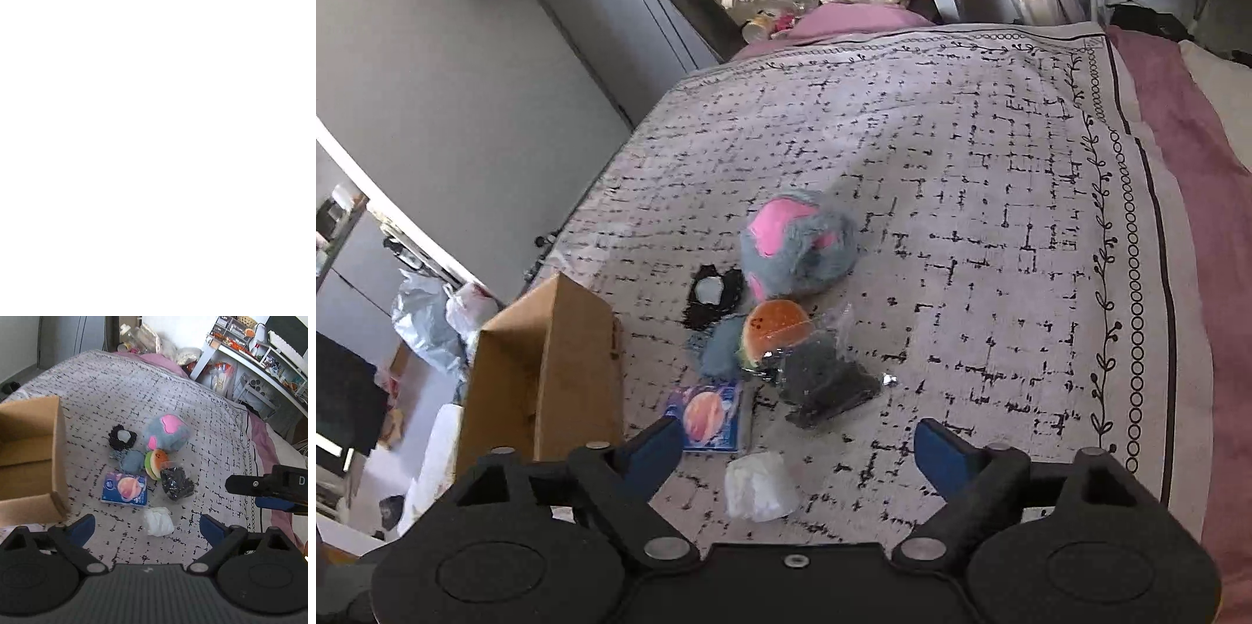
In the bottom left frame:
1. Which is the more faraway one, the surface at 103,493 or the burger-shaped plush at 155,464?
The burger-shaped plush at 155,464.
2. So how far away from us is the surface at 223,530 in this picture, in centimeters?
9.7 centimeters.
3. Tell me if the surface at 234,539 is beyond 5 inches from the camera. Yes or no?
No.
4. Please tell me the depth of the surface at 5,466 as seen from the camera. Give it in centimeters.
24.6 centimeters.
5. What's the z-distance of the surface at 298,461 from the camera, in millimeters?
674 millimeters.
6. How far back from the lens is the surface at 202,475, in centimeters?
37.5 centimeters.
